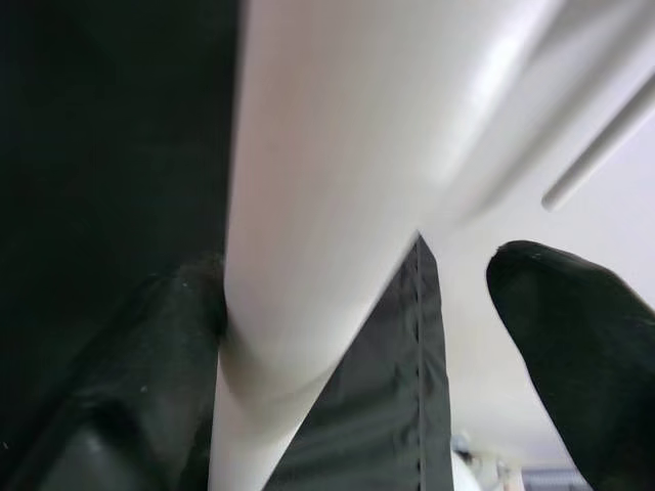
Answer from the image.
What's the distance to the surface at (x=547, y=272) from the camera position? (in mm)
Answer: 78 mm
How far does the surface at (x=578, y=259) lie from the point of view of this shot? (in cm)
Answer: 8 cm
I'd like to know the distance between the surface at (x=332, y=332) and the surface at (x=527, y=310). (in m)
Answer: 0.04 m
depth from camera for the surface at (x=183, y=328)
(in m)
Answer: 0.07 m
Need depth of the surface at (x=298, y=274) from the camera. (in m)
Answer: 0.07 m
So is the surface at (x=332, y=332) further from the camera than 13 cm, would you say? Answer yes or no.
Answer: No
